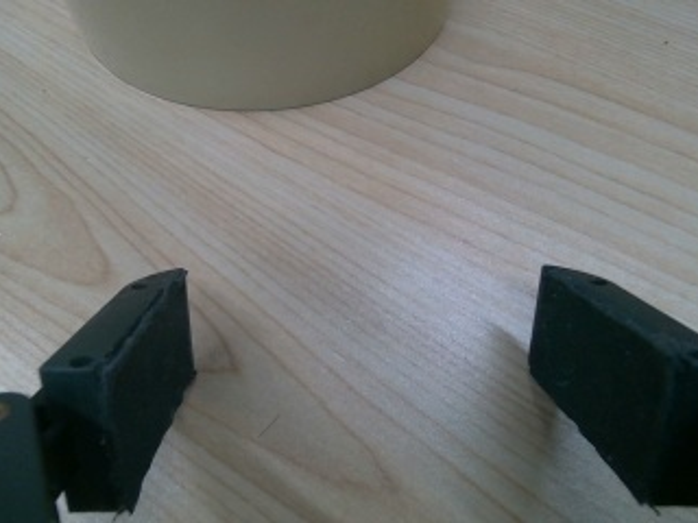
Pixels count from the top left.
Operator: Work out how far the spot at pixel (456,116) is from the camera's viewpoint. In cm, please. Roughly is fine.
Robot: Approximately 14 centimetres.
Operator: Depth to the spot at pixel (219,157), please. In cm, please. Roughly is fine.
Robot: Its depth is about 13 centimetres.
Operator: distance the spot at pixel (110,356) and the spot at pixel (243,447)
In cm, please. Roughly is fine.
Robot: I get 4 centimetres.
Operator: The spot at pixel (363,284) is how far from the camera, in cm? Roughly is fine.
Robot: 11 centimetres.
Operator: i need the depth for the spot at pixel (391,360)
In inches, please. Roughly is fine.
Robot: I'd estimate 4 inches.
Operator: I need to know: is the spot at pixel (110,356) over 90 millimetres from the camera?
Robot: nope
